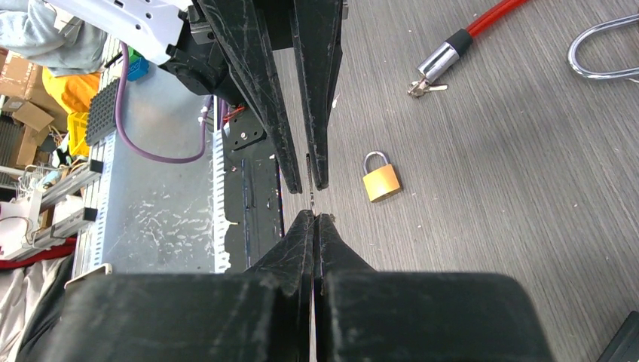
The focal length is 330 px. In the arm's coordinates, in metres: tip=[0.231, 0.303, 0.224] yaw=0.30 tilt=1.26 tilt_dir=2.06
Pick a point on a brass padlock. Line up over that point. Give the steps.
Brass padlock: at (382, 185)
Going straight down, the gripper lands at: (427, 259)
Gap right in the image ≈ -0.036 m
Gap up in the image ≈ 0.078 m
Image right, in the arm's axes = (cos(yaw), sin(yaw)) = (cos(0.30), sin(0.30)) = (0.955, 0.296)
Image up, in the arm's axes = (-sin(yaw), cos(yaw)) = (-0.296, 0.955)
Move = gap right × image right + gap up × image up = -0.036 × (0.955, 0.296) + 0.078 × (-0.296, 0.955) = (-0.057, 0.064) m
New position = tip + move = (0.231, 0.303) + (-0.057, 0.064) = (0.174, 0.367) m
Length of the move = √((-0.057)² + 0.064²) = 0.086 m
Lined up before moving (within 0.02 m)? 0.086 ≥ 0.02, so no
